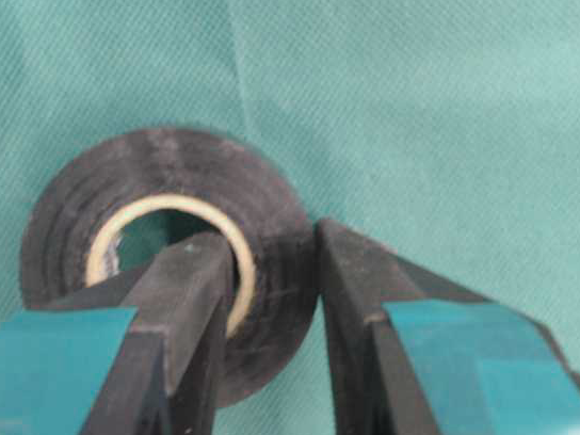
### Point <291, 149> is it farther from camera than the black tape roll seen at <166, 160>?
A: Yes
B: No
A

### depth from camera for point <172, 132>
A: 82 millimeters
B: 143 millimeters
B

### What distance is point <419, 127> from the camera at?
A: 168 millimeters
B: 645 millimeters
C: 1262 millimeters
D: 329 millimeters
A

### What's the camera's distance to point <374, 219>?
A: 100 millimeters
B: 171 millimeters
B

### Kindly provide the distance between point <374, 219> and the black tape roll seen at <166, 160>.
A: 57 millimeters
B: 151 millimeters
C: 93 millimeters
A

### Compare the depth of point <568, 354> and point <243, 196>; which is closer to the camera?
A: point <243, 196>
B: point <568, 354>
B

